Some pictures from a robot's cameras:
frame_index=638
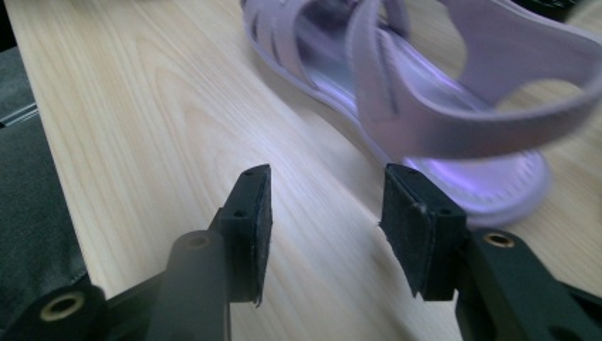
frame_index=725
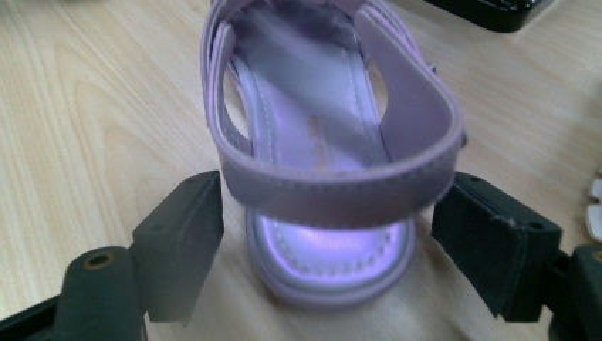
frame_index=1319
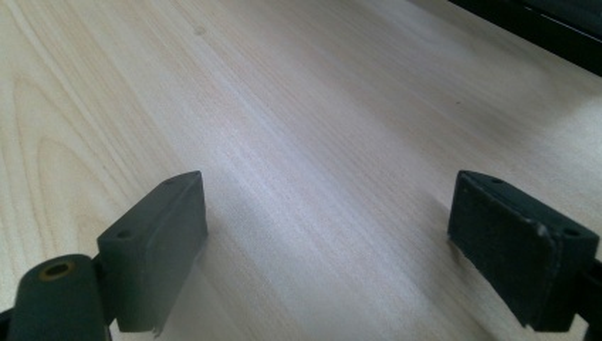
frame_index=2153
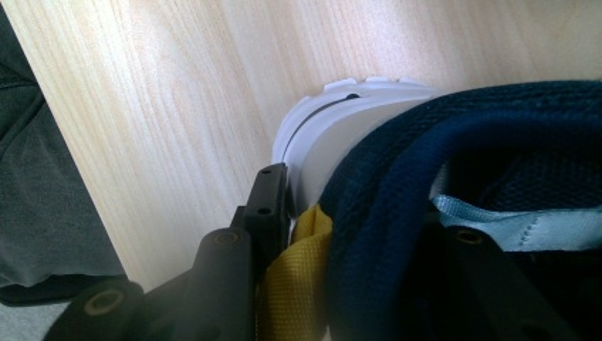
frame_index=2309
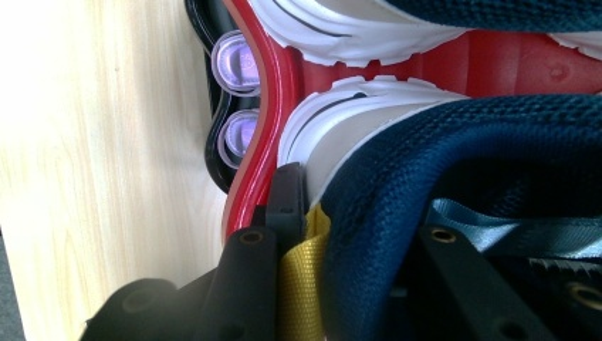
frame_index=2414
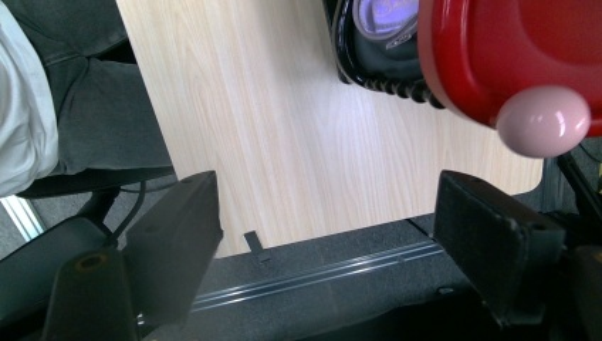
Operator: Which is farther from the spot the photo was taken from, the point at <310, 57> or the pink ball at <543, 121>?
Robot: The point at <310, 57>.
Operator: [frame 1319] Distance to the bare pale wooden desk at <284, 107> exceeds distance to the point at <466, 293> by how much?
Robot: 3.5 centimetres.
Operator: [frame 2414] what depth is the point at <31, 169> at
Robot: 48.1 centimetres.
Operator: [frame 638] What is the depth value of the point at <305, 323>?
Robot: 10.8 centimetres.
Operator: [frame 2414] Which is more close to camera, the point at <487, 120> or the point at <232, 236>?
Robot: The point at <487, 120>.
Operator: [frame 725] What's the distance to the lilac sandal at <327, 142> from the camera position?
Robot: 11.2 centimetres.
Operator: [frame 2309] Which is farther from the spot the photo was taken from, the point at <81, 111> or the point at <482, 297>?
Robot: The point at <81, 111>.
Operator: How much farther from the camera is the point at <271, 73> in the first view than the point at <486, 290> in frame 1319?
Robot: 8.5 centimetres.
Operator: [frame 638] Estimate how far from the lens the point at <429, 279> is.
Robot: 7.4 centimetres.
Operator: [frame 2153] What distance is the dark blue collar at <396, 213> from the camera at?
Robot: 6.6 centimetres.
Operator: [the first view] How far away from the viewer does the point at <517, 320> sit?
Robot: 4.8 centimetres.
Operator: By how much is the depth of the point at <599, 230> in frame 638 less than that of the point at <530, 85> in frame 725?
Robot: 2.9 centimetres.
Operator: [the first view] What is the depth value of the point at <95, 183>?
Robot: 14.8 centimetres.
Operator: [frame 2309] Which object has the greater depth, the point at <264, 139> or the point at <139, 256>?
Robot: The point at <139, 256>.
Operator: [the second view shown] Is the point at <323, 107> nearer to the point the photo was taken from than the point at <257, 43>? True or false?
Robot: True.
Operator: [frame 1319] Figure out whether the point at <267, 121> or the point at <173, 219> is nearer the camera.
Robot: The point at <173, 219>.
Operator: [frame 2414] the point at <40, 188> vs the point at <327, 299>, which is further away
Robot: The point at <327, 299>.
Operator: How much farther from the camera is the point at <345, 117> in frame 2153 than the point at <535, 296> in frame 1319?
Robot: 5.0 centimetres.
